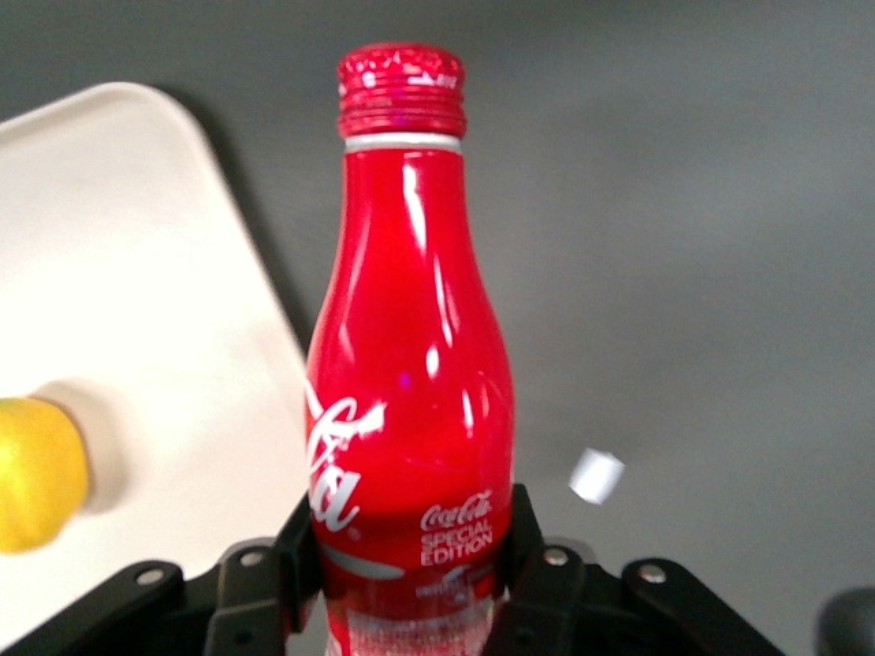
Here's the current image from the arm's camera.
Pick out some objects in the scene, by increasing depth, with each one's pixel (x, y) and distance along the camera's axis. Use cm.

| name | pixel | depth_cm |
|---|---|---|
| yellow lemon | [44, 479] | 26.0 |
| white tray | [137, 299] | 27.3 |
| small white cube | [596, 474] | 30.9 |

